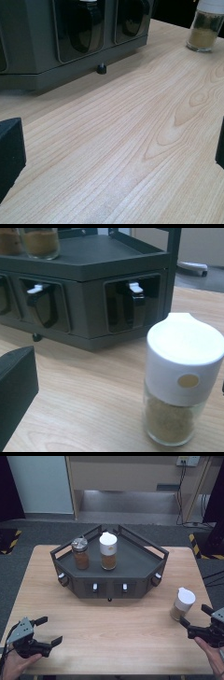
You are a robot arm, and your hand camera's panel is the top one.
Can you see whether pixel x=24, y=19 or the lone jar at x=207, y=25 is farther from the camera? Of the two, pixel x=24, y=19 and the lone jar at x=207, y=25, the farther is the lone jar at x=207, y=25.
Depth to pixel x=25, y=19, please. I need it in cm. In this image, the depth of pixel x=25, y=19 is roughly 21.3cm.
Checking: how far is pixel x=160, y=171 from the lone jar at x=207, y=25? I need it in cm. The 3D distance between pixel x=160, y=171 and the lone jar at x=207, y=25 comes to 38.6cm.
How far is pixel x=91, y=22 beyond pixel x=150, y=167 as seen from the camera? I need it in cm. The depth gap between pixel x=150, y=167 and the farther pixel x=91, y=22 is 5.5cm.
